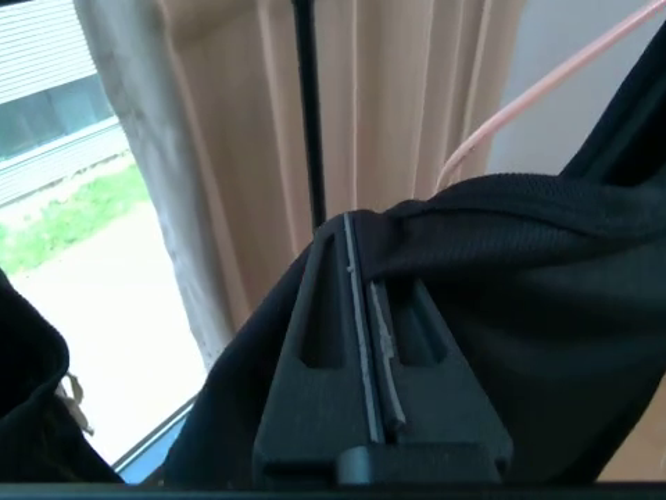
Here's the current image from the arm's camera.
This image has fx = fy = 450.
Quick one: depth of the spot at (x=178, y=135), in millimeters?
approximately 558 millimeters

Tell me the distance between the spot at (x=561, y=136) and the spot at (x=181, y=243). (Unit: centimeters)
approximately 123.8 centimeters

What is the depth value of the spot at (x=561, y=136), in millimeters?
approximately 1423 millimeters

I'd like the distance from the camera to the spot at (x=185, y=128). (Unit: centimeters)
approximately 55.4 centimeters

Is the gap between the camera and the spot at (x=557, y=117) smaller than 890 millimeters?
no

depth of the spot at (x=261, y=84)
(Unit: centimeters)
approximately 63.4 centimeters

